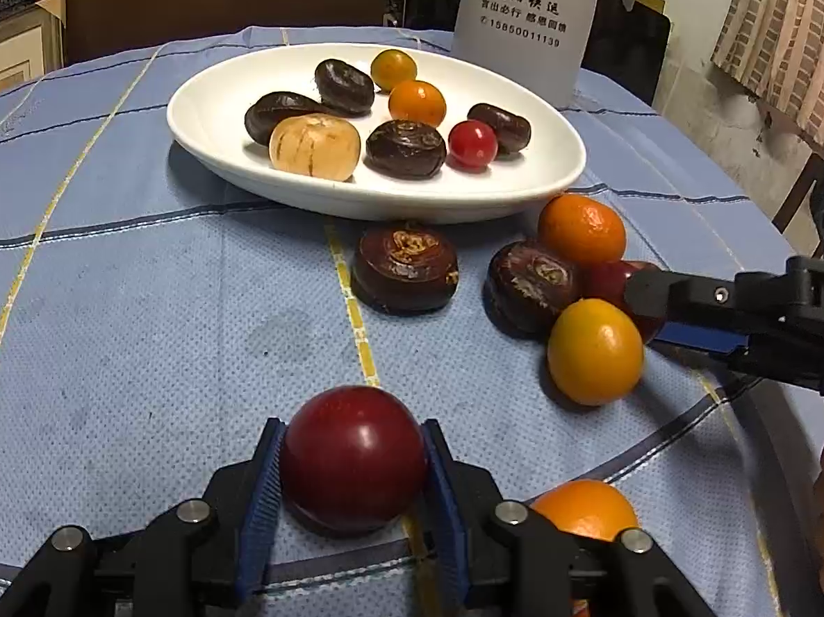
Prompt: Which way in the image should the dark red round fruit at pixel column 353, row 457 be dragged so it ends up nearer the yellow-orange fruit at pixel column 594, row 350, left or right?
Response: right

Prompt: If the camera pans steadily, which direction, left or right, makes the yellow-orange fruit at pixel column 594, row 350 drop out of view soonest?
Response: left

